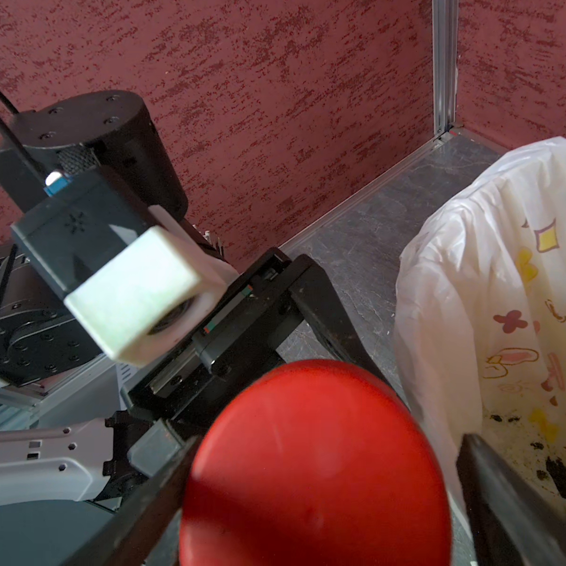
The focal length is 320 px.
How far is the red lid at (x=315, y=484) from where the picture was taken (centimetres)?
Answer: 7.2 centimetres.
